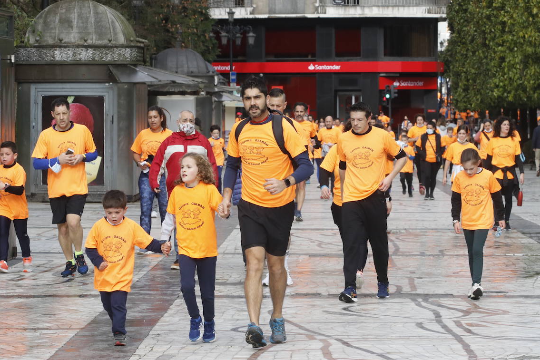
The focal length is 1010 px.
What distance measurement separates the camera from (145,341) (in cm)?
685

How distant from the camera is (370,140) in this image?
859 centimetres

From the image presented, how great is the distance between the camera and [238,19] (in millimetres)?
59168

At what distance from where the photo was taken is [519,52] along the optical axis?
29.0 m

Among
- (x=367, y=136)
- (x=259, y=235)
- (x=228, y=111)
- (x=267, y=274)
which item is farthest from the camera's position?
(x=228, y=111)

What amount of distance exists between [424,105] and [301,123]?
1840 inches

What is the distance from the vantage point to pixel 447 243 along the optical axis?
12.9 metres

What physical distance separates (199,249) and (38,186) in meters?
12.7

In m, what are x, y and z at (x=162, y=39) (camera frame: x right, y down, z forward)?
(-3.48, -4.54, 32.70)

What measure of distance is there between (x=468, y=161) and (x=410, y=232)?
542 centimetres

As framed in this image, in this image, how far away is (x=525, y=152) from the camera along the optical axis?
36.0 m

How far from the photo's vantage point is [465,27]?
41745 millimetres

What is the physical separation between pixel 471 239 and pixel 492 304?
0.80 meters

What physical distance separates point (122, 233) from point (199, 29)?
31269mm

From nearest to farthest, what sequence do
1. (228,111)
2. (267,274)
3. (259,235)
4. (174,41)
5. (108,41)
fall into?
(259,235) → (267,274) → (108,41) → (174,41) → (228,111)

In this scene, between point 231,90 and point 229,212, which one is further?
point 231,90

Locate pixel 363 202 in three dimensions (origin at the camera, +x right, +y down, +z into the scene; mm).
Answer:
(789, 189, 8567)

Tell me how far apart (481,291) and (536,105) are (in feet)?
85.4

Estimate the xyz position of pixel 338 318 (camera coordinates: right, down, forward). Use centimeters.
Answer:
(52, 105, 771)

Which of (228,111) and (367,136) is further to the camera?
(228,111)

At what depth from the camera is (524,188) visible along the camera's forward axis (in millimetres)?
24077

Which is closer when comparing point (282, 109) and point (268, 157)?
point (268, 157)

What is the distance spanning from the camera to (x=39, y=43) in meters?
18.6
